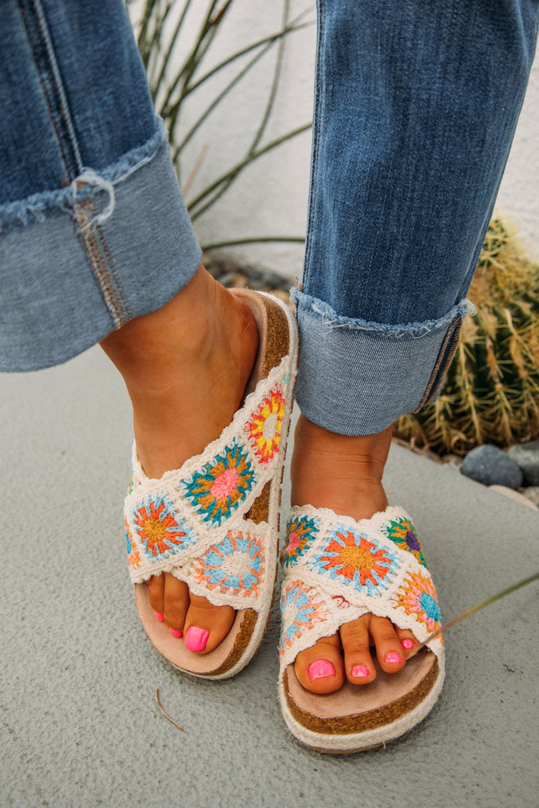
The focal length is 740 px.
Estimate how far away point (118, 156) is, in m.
0.355
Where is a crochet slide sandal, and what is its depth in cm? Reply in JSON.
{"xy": [222, 509], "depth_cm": 44.1}
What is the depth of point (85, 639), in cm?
47.7
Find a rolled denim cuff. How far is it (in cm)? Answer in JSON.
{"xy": [369, 365], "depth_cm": 46.7}
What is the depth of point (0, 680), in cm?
44.9
